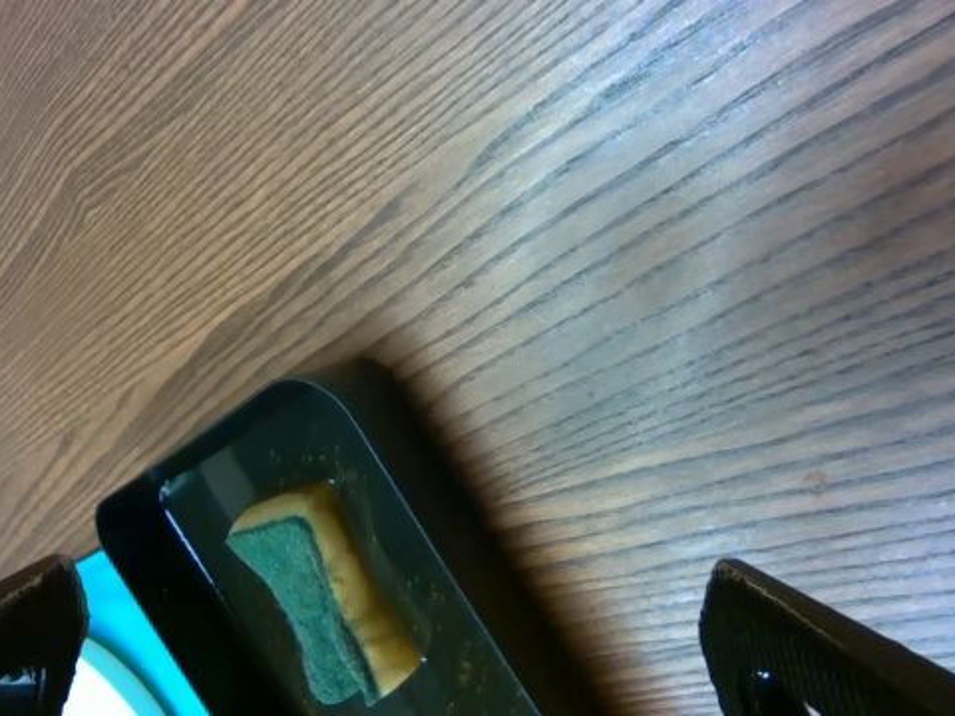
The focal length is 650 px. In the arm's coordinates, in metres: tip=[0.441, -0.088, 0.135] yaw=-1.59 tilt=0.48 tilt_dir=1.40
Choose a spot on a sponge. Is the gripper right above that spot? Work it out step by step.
Sponge: pixel (291, 543)
Where the gripper would land: (590, 328)
Gap right in the image ≈ -0.105 m
Gap up in the image ≈ -0.103 m
Image right, in the arm's axes = (cos(yaw), sin(yaw)) = (cos(-1.59), sin(-1.59)) = (-0.019, -1.000)
Image up, in the arm's axes = (-sin(yaw), cos(yaw)) = (1.000, -0.019)
Move = gap right × image right + gap up × image up = -0.105 × (-0.019, -1.000) + (-0.103) × (1.000, -0.019) = (-0.101, 0.107) m
New position = tip + move = (0.441, -0.088) + (-0.101, 0.107) = (0.340, 0.019) m
Length of the move = √((-0.101)² + 0.107²) = 0.147 m
Lined up (within 0.02 m)? 0.147 ≥ 0.02, so no
